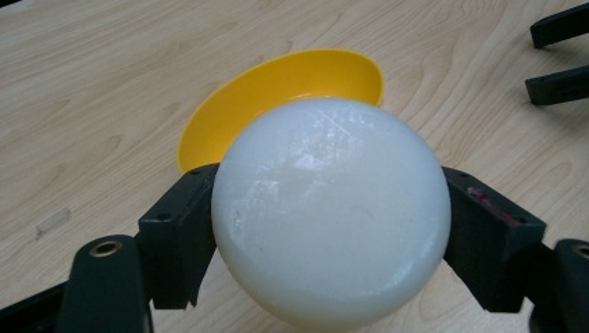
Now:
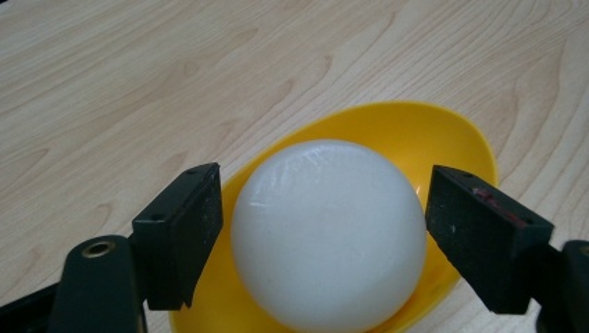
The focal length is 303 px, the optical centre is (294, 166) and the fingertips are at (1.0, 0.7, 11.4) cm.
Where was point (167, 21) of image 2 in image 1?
[166, 15]
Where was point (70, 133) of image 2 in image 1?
[87, 89]
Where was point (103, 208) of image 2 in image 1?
[114, 139]
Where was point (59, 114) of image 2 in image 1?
[78, 76]
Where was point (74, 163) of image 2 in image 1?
[91, 109]
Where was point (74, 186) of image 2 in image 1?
[90, 124]
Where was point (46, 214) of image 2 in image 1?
[68, 143]
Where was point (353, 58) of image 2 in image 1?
[308, 43]
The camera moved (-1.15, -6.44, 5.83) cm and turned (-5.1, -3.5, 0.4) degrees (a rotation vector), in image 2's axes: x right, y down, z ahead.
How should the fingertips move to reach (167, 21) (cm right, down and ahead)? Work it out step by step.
Match in image 1: (166, 15)
Lens distortion: small
Corrected for the turn = (166, 15) rotated by (5.1, 3.5, -0.4) degrees = (180, -15)
Parallax in y = -15 - 21 = -36 px
Pixels from centre = -15 - 166 = -181 px
Depth = (focal length · move down - pixels from centre · move ahead) / parallax = (303 · (-6.44) - (-181) · 5.83) / (-36) = (-1951.32 - (-1055.23)) / (-36) = -896.09 / (-36) = 24.9 cm
Right of the camera ≈ -10.6 cm
Down from the camera ≈ -12.1 cm
Offset = (right, down, depth) - fingertips = (-10.6, -12.1, 24.9) - (1.0, 0.7, 11.4) = (-11.6, -12.8, 13.5) cm
Between the fingers? no
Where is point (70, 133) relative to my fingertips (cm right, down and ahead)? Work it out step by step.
Match in image 1: (87, 89)
Lens distortion: small
Corrected for the turn = (87, 89) rotated by (5.1, 3.5, -0.4) degrees = (108, 65)
Parallax in y = 65 - 133 = -68 px
Pixels from centre = 65 - 166 = -101 px
Depth = (focal length · move down - pixels from centre · move ahead) / parallax = (303 · (-6.44) - (-101) · 5.83) / (-68) = (-1951.32 - (-588.83)) / (-68) = -1362.49 / (-68) = 20.0 cm
Right of the camera ≈ -15.0 cm
Down from the camera ≈ -2.2 cm
Offset = (right, down, depth) - fingertips = (-15.0, -2.2, 20.0) - (1.0, 0.7, 11.4) = (-16.0, -2.9, 8.6) cm
Between the fingers? no
